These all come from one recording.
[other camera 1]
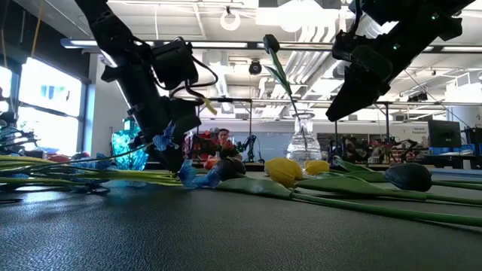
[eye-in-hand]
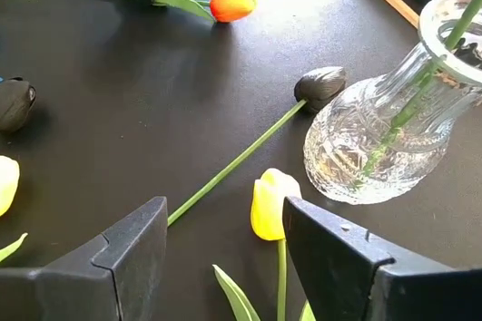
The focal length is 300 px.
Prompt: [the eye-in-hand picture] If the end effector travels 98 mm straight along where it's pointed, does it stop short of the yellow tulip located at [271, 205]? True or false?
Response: False

